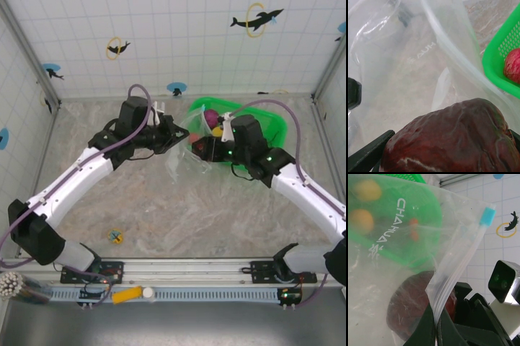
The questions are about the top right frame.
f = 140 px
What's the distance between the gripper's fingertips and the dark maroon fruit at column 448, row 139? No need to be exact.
About 3 cm
